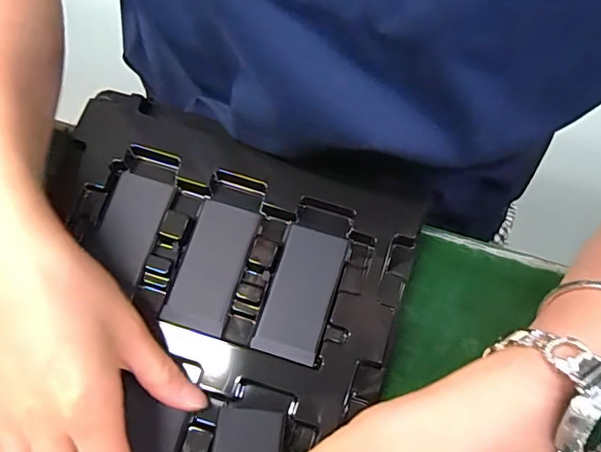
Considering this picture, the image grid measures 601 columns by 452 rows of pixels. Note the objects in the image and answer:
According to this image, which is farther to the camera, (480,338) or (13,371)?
(480,338)

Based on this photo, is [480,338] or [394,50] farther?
[480,338]

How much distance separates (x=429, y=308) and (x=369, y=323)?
41mm

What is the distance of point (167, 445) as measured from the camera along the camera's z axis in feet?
0.862

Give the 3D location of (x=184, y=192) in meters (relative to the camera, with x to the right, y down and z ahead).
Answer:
(-0.072, -0.019, 0.321)

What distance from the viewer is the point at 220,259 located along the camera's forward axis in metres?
0.301

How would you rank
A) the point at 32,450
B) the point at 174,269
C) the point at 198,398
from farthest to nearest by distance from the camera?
the point at 174,269
the point at 198,398
the point at 32,450

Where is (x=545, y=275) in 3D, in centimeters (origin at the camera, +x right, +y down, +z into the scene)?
(14.0, 3.0, 29.6)

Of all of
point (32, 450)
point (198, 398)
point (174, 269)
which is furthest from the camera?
point (174, 269)

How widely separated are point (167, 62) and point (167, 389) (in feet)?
0.682

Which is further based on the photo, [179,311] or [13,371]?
[179,311]

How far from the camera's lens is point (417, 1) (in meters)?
0.203

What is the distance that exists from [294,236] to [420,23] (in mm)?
138

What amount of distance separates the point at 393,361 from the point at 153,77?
24.4 centimetres

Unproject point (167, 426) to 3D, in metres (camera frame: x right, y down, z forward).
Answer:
(-0.071, 0.108, 0.265)

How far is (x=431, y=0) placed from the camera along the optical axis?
20.1 cm

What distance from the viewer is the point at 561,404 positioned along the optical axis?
0.673 ft

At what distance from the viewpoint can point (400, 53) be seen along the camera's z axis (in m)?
0.222

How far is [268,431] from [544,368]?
138 millimetres

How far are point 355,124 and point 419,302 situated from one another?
111mm

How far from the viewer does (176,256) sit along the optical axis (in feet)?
0.991

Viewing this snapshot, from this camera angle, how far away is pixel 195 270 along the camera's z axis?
298 millimetres

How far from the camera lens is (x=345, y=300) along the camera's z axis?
0.291m
